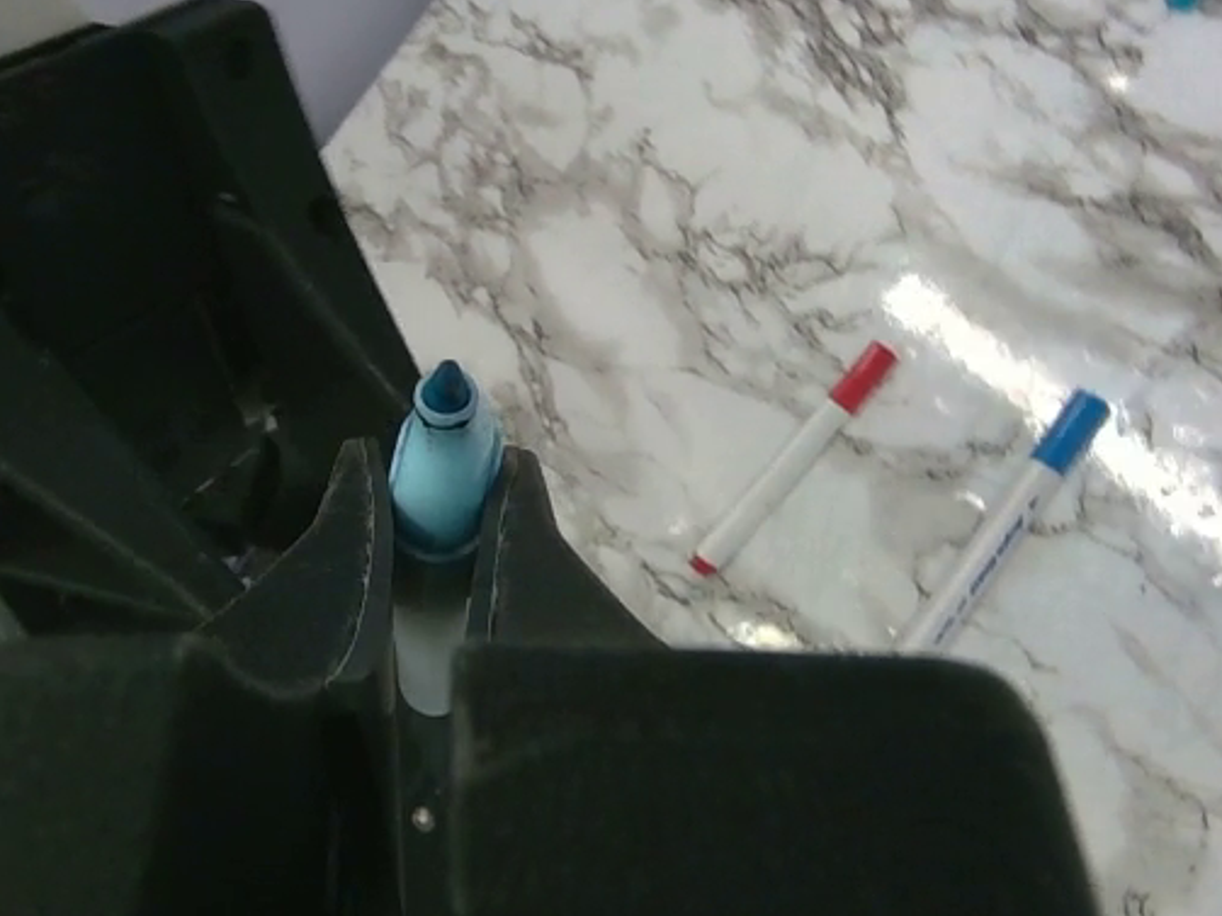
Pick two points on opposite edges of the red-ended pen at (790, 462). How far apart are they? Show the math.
Physical size ≈ 12.3 cm
Edge pixels: (698, 572), (888, 348)
Size in pixels = √((888 − 698)² + (572 − 348)²) = 294 px
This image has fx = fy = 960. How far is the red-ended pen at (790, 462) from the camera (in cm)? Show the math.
Depth = focal length × physical size ÷ size in pixels = 960 × 12.3 ÷ 294 = 40.2 cm
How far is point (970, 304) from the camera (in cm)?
37.9
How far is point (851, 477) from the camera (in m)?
0.388
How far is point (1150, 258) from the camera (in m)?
0.344
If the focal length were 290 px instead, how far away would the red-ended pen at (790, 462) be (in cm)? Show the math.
Depth = focal length × physical size ÷ size in pixels = 290 × 12.3 ÷ 294 = 12.1 cm
